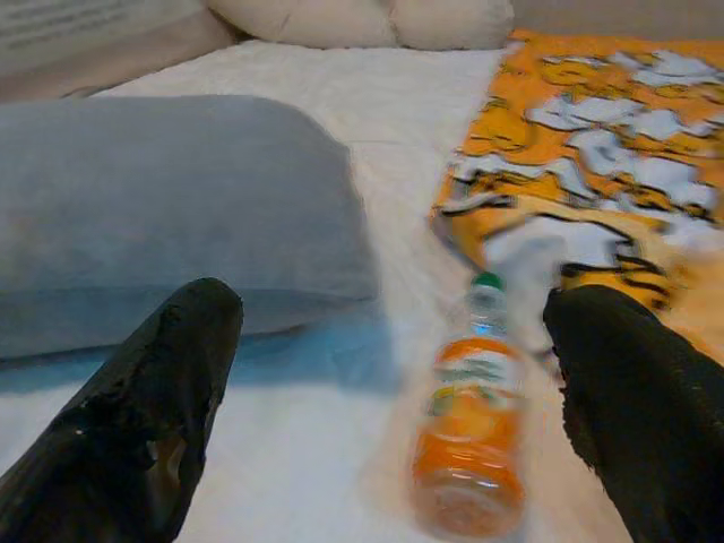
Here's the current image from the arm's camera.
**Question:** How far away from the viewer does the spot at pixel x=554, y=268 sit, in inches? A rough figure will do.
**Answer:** Around 13 inches.

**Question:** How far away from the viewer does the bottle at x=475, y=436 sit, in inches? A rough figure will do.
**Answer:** Around 9 inches.

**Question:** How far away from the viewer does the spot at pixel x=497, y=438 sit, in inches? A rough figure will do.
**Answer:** Around 9 inches.

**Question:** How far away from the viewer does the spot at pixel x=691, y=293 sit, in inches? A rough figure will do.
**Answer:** Around 10 inches.

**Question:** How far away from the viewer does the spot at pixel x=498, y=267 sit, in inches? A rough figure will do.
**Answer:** Around 14 inches.

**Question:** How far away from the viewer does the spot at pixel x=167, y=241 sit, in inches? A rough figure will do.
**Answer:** Around 11 inches.

